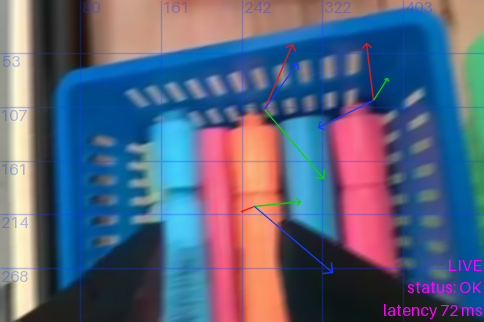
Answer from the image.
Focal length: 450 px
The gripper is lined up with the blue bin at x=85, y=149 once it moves 4.3 cm to the left and 0.9 cm up.
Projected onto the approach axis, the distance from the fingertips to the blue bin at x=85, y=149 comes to 4.7 cm.
